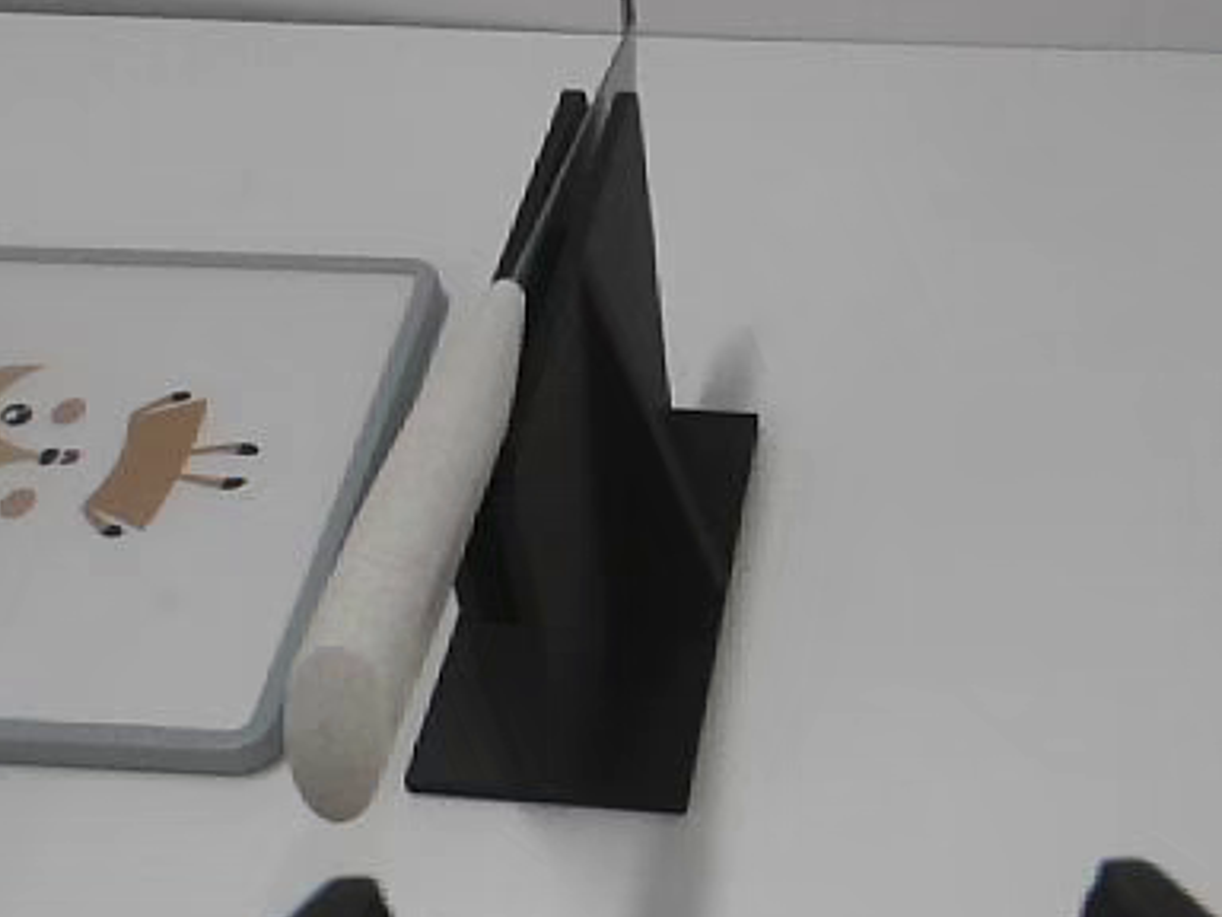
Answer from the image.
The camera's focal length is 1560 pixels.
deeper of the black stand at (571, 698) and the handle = black stand
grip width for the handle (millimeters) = 20
